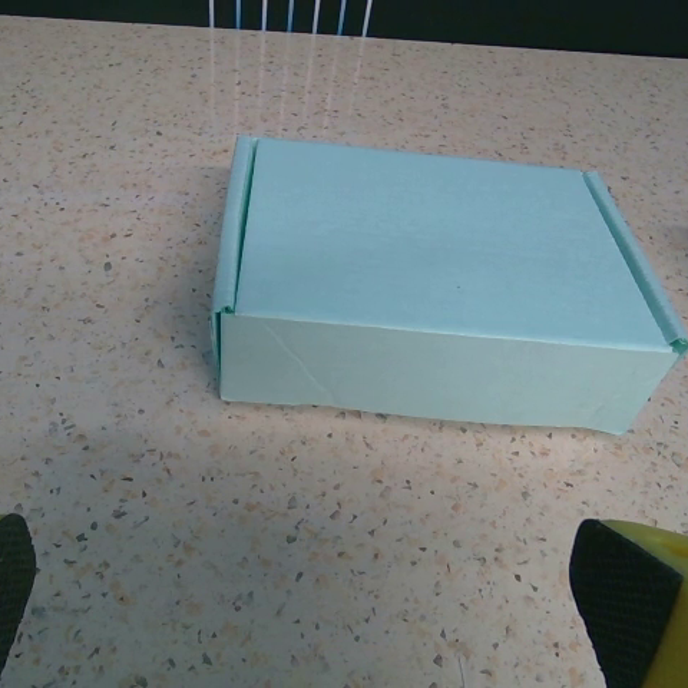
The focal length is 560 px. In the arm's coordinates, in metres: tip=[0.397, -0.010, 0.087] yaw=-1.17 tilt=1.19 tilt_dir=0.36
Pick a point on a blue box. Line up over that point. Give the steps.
Blue box: at (437, 287)
Where the gripper would land: (271, 652)
Error right in the image ≈ 0.047 m
Error up in the image ≈ 0.101 m
Image right, in the arm's axes = (cos(yaw), sin(yaw)) = (cos(-1.17), sin(-1.17)) = (0.390, -0.921)
Image up, in the arm's axes = (-sin(yaw), cos(yaw)) = (0.921, 0.390)
Move = error right × image right + error up × image up = 0.047 × (0.390, -0.921) + 0.101 × (0.921, 0.390) = (0.111, -0.004) m
Goal = tip + move = (0.397, -0.010) + (0.111, -0.004) = (0.508, -0.014) m
Distance to move = √(0.111² + (-0.004)²) = 0.111 m
Lined up before the move (within 0.02 m)? 0.111 ≥ 0.02, so no
